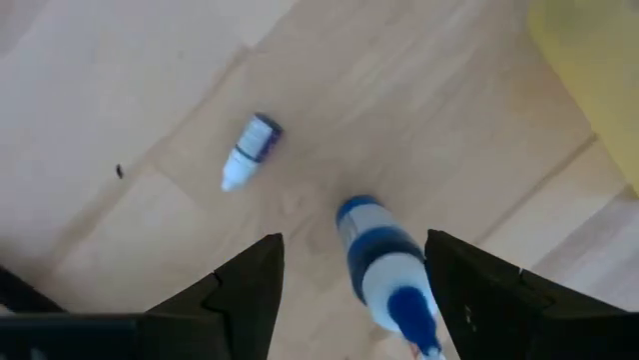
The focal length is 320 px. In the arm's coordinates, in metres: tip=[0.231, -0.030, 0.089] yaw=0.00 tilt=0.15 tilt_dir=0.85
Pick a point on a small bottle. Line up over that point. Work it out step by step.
Small bottle: pixel (263, 130)
Going straight down, the gripper lands at: (322, 174)
Gap right in the image ≈ -0.035 m
Gap up in the image ≈ 0.030 m
Image right, in the arm's axes = (cos(yaw), sin(yaw)) = (cos(0.00), sin(0.00)) = (1.000, 0.000)
Image up, in the arm's axes = (-sin(yaw), cos(yaw)) = (0.000, 1.000)
Move = gap right × image right + gap up × image up = -0.035 × (1.000, 0.000) + 0.030 × (0.000, 1.000) = (-0.035, 0.030) m
Target = tip + move = (0.231, -0.030) + (-0.035, 0.030) = (0.196, 0.000) m
Distance to move = √((-0.035)² + 0.030²) = 0.046 m
Lined up to begin with (within 0.02 m)? 0.046 ≥ 0.02, so no
